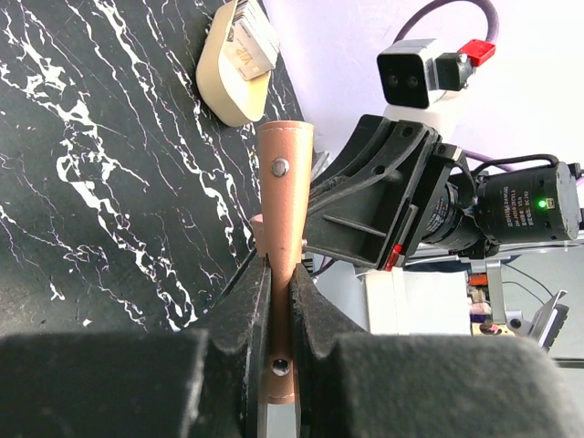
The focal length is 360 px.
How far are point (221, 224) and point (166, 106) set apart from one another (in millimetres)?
153

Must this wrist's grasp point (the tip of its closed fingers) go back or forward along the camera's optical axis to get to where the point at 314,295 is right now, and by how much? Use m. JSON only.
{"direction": "back", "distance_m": 0.047}

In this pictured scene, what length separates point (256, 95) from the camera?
0.521 metres

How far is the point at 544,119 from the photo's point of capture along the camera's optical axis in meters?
0.646

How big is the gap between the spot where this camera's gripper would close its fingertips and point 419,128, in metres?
0.137

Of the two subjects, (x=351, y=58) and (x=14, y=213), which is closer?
(x=14, y=213)

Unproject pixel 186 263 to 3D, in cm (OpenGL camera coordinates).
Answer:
(-10.7, -4.5, -38.9)

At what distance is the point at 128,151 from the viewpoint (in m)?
0.341

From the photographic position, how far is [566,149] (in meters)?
0.660

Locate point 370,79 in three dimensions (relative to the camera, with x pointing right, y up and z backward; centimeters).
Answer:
(17.1, 28.4, -71.4)

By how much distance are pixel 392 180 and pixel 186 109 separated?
11.47 inches

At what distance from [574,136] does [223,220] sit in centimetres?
65.3

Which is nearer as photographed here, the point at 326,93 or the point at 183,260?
the point at 183,260

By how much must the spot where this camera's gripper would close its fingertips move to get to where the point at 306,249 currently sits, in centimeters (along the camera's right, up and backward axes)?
(1.5, 0.2, -7.2)

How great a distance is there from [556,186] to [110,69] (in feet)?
1.246

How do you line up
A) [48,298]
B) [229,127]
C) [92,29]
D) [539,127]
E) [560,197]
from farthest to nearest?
[539,127] > [229,127] > [92,29] > [48,298] > [560,197]

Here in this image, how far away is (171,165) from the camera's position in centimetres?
38.9

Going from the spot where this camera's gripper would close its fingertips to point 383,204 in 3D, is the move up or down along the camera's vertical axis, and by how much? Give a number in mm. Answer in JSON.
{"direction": "up", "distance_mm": 30}

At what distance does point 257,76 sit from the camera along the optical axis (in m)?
0.542

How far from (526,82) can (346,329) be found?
2.410 feet

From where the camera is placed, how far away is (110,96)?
33.2 cm

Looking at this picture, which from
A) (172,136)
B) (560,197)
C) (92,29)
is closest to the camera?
(560,197)

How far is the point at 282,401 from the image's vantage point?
0.132 metres

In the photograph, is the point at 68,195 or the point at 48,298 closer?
the point at 48,298

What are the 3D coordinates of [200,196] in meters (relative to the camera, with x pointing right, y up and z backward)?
(-0.101, 0.029, -0.425)

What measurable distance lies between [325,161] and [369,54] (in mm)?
242

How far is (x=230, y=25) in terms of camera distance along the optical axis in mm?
457
